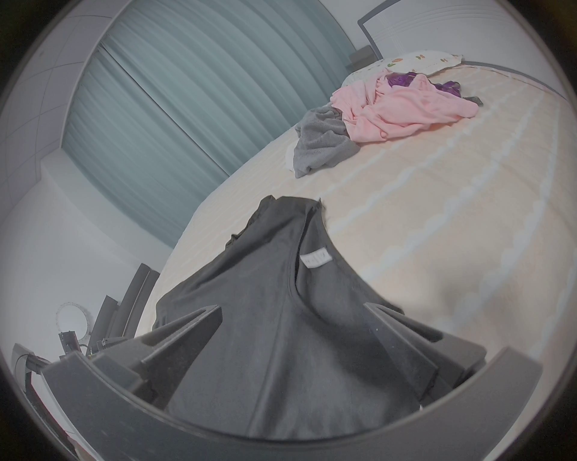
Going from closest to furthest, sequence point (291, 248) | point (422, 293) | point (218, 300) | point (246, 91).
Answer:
point (422, 293), point (291, 248), point (218, 300), point (246, 91)

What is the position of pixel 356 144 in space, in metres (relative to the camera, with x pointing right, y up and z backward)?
(0.134, 0.169, -0.267)

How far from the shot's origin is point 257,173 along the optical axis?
63.9 cm

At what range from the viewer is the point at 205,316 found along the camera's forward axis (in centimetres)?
7.3

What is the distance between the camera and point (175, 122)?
107.0 centimetres

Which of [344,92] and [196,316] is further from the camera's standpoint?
[344,92]

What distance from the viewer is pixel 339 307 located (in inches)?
5.13

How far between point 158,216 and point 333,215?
2383mm

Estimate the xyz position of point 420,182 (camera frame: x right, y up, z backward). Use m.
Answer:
(0.160, 0.059, -0.148)

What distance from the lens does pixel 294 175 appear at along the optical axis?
14.41 inches

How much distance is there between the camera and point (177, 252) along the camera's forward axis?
2.473 ft

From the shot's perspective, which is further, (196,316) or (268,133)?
(268,133)

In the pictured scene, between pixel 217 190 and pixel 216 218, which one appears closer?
pixel 216 218

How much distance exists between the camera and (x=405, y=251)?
0.122 m

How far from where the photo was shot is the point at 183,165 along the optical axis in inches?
53.56

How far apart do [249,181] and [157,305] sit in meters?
0.589

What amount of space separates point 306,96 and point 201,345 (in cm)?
159.3

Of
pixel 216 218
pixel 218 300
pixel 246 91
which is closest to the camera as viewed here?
pixel 218 300

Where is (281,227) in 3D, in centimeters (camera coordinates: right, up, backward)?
(-1.0, 0.5, -24.8)

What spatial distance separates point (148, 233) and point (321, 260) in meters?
2.725

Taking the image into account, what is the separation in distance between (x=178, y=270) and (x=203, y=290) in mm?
345

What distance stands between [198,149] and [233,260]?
59.86 inches

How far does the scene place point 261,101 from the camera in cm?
107.9
